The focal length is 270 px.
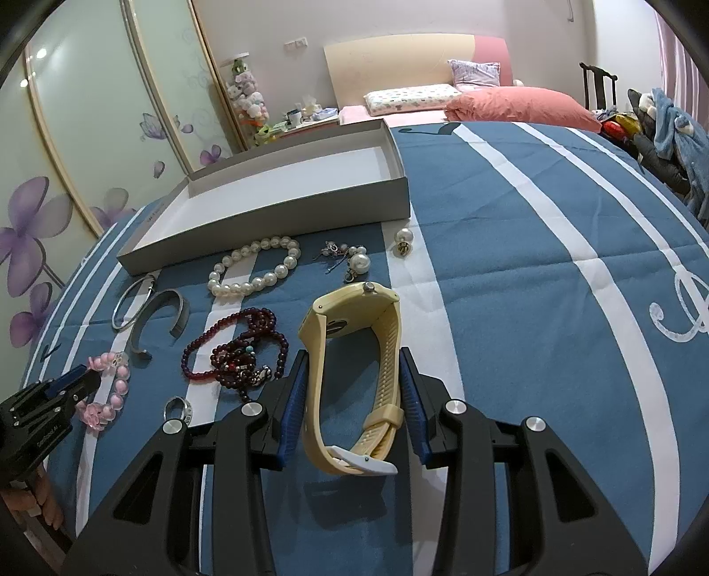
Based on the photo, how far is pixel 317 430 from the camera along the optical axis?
0.086 metres

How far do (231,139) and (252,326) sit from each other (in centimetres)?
226.3

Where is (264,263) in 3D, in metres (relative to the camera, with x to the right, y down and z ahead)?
(-0.070, -0.019, 0.205)

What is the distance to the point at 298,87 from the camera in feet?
5.548

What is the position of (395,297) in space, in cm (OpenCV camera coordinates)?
(1.9, 0.5, 12.4)

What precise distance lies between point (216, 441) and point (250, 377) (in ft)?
0.256

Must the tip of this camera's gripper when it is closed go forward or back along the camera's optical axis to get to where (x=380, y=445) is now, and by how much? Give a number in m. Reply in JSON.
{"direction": "back", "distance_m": 0.038}

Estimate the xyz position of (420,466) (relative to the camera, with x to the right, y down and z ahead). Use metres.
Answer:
(0.027, 0.074, 0.094)

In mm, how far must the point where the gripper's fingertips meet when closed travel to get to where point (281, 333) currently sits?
52

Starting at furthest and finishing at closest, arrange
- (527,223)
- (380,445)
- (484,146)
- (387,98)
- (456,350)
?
1. (387,98)
2. (484,146)
3. (527,223)
4. (456,350)
5. (380,445)

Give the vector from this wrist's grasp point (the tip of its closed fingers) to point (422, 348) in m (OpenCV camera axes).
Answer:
(0.033, -0.006, 0.002)

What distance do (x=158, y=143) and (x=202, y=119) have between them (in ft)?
1.721

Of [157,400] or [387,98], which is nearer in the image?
[157,400]

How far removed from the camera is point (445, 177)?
24.2 cm

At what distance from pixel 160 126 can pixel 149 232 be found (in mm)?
1387

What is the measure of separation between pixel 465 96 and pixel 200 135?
161.5 centimetres

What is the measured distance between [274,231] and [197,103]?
1.957 meters

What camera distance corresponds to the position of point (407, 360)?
0.343ft

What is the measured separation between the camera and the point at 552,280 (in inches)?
5.43

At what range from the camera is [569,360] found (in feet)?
0.341

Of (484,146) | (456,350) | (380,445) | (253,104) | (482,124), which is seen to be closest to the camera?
(380,445)

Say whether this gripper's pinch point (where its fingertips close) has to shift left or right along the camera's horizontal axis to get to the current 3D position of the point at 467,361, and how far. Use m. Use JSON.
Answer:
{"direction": "right", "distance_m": 0.053}

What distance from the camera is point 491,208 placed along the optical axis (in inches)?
7.72

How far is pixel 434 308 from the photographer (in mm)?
146

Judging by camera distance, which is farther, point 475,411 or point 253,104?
point 253,104

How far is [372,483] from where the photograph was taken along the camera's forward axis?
0.305 ft
